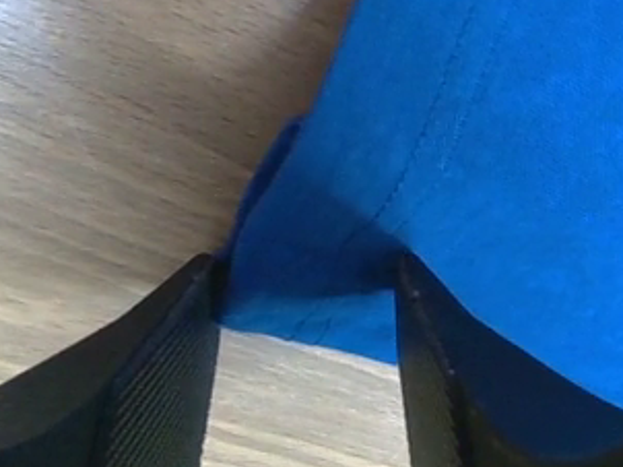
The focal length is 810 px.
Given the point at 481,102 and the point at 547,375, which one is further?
the point at 481,102

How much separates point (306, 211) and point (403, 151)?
0.020 metres

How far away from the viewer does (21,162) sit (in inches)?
5.36

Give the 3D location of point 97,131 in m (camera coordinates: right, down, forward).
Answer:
(-0.036, -0.017, 0.135)

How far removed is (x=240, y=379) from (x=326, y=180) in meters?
0.050

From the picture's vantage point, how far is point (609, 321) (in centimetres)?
17.2

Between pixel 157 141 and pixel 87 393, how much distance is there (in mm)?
61

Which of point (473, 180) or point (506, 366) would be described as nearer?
point (506, 366)

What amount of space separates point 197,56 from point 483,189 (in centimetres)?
5.8

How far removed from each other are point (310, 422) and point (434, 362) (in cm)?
8.9

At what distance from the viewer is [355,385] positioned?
176 mm

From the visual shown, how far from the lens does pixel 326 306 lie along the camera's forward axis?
158 millimetres

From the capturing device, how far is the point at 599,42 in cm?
13.7

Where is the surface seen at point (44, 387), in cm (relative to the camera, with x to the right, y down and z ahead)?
(-2.9, 1.6, 8.9)

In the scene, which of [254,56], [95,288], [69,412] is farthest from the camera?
[95,288]

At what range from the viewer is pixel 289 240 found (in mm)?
148

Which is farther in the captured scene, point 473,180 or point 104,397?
point 473,180

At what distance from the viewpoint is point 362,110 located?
0.138 meters

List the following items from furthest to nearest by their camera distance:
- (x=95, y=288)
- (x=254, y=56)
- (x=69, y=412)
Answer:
(x=95, y=288) > (x=254, y=56) > (x=69, y=412)

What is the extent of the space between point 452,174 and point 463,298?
2.9cm

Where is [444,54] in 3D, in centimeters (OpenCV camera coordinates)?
(2.2, -3.0, 13.4)

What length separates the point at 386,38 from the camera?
0.131 m

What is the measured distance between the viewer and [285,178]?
0.142 meters
